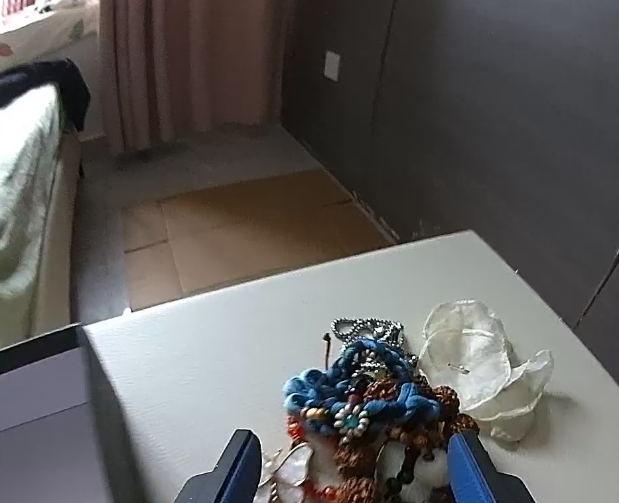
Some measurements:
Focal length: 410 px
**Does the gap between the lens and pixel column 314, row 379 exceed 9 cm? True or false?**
True

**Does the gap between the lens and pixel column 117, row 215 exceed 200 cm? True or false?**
False

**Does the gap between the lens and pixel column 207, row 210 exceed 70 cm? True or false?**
True

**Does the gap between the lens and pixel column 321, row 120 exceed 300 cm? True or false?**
False

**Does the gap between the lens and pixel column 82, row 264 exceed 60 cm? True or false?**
True

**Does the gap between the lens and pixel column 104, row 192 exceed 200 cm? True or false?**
False

